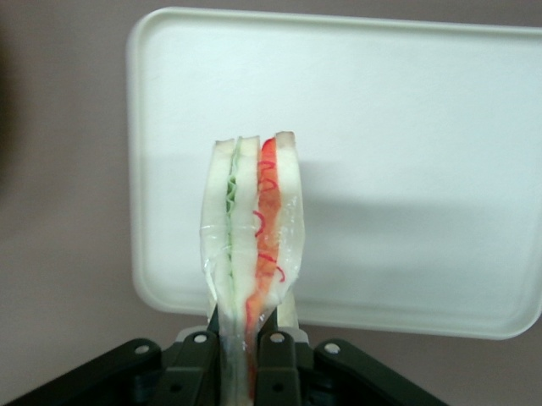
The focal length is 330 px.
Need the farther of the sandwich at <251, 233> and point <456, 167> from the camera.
point <456, 167>
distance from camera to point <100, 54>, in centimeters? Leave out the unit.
27.8
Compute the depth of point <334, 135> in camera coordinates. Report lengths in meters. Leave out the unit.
0.281
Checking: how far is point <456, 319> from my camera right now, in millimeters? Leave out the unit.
313
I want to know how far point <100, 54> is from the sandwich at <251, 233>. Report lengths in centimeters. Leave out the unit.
24.2
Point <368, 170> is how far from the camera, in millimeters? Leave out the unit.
286
